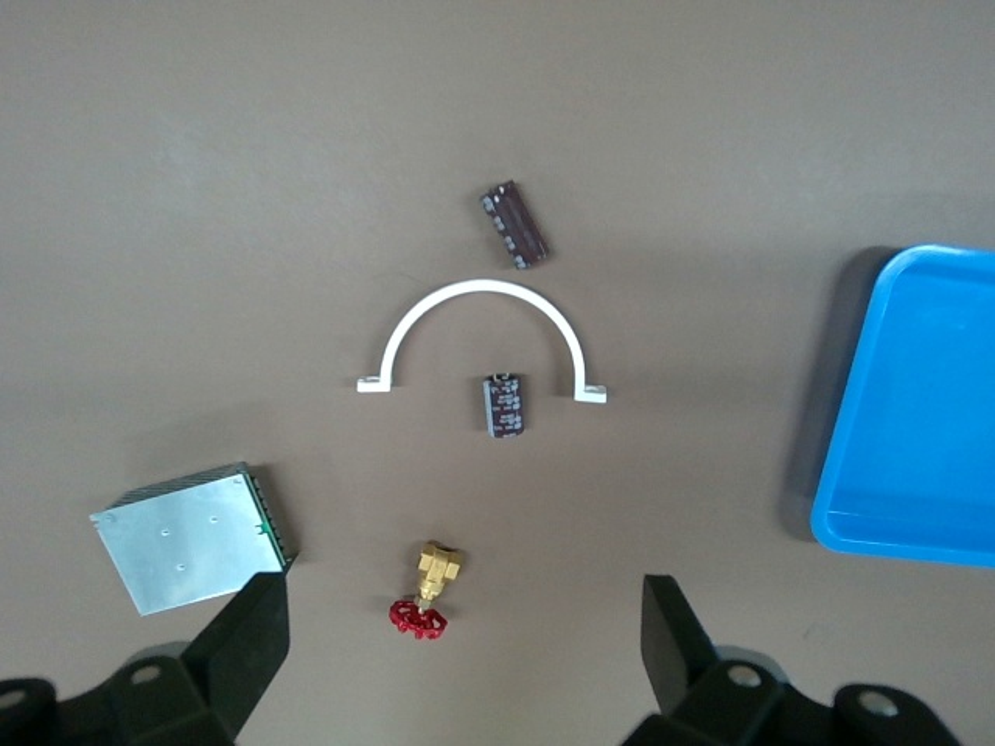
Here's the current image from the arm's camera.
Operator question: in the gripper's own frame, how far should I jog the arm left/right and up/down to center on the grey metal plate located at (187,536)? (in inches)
left 9.7 in, down 3.7 in
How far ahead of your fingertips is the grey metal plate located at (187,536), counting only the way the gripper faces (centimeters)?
31.4 cm
